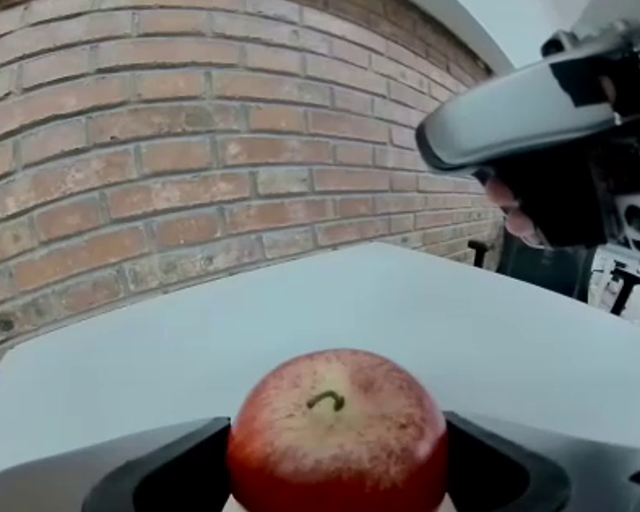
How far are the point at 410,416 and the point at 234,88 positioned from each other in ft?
1.613

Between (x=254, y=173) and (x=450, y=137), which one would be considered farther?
(x=254, y=173)

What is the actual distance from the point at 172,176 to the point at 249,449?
0.403 m

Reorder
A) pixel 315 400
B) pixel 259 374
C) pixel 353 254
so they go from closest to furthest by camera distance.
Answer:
pixel 315 400 → pixel 259 374 → pixel 353 254

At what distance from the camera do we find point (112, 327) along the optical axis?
0.279 m

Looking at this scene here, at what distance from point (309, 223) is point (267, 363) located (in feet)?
1.141

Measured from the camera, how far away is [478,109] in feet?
0.263

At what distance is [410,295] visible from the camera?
325 mm

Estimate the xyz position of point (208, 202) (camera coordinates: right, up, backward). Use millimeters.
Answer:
(-182, 92, -396)

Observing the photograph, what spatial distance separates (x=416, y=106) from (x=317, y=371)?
0.761 metres

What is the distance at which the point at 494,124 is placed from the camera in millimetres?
78

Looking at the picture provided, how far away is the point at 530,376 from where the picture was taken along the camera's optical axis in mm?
154

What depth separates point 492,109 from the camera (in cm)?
7.6

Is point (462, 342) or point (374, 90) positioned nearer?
point (462, 342)

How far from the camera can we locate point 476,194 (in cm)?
93.4

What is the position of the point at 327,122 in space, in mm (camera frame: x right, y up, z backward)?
(12, 274, -490)

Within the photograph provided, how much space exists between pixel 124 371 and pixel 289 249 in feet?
1.163

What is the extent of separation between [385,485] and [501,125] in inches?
5.16

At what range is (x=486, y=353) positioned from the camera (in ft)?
0.631

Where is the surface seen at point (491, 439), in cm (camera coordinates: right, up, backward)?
(5.7, -5.9, -5.5)

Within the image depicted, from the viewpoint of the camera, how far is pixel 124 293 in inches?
13.20

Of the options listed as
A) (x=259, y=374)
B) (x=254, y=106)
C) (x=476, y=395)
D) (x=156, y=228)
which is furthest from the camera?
(x=254, y=106)
